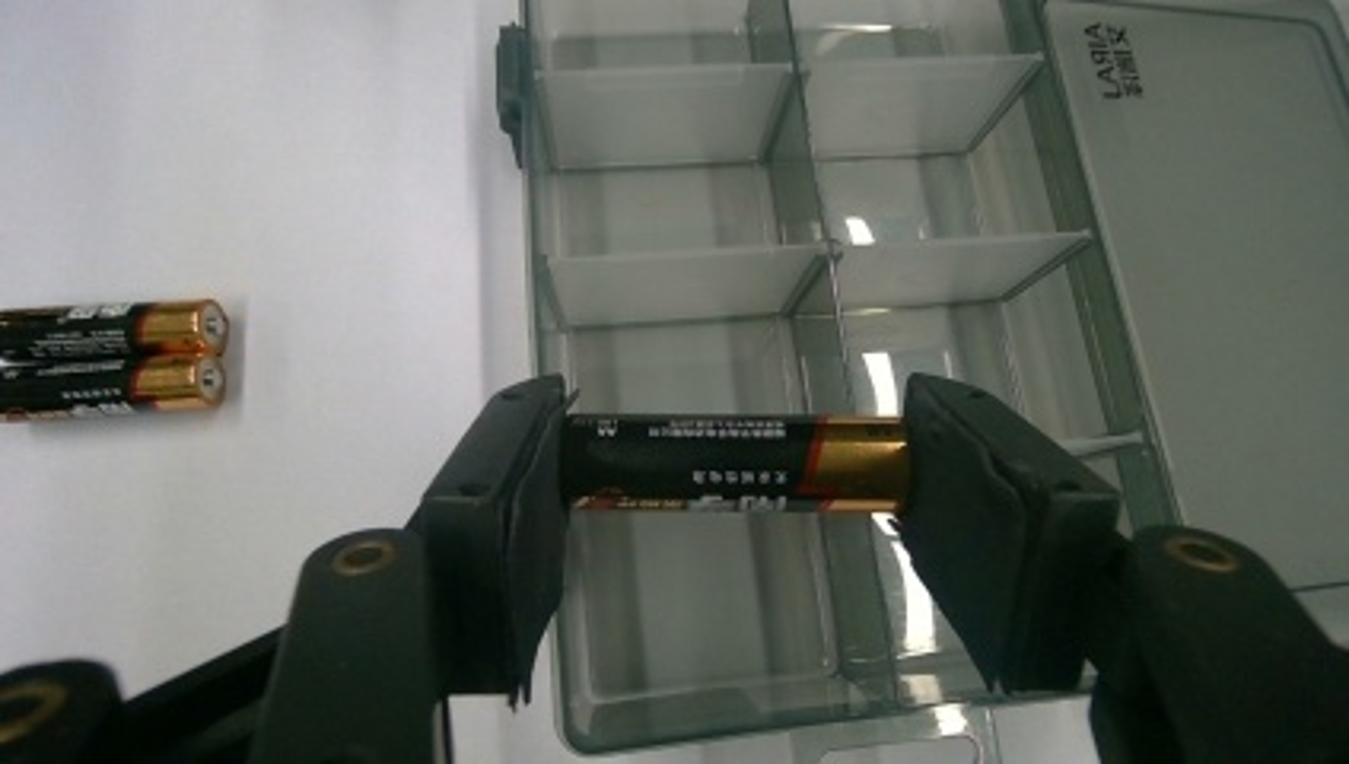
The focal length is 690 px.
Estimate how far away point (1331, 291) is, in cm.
20.4
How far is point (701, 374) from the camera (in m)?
0.19
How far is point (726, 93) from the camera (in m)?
0.17
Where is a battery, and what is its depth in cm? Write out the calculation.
Pixel: (733, 466)
Opposite edges: (734, 415), (734, 504)
Span in the image = 504 - 415 = 89 px
Physical span ~ 1.1 cm
Depth = focal length * physical span / span in the image = 690 * 1.1 / 89 = 8.5 cm
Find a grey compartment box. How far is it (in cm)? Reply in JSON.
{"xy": [828, 319], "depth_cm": 15.6}
